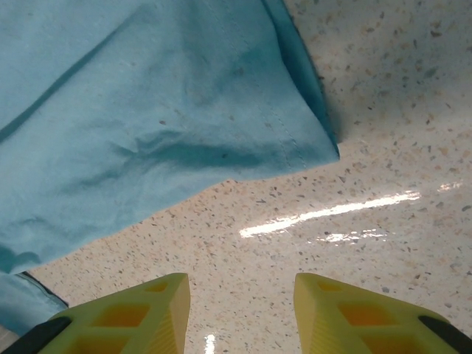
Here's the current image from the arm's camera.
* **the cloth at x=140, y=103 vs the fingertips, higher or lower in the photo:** Higher.
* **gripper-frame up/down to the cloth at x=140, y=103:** Up: 3.9 cm.
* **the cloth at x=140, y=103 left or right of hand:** Left.
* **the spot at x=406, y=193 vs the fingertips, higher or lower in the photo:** Higher.
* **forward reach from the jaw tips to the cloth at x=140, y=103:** 9.5 cm.
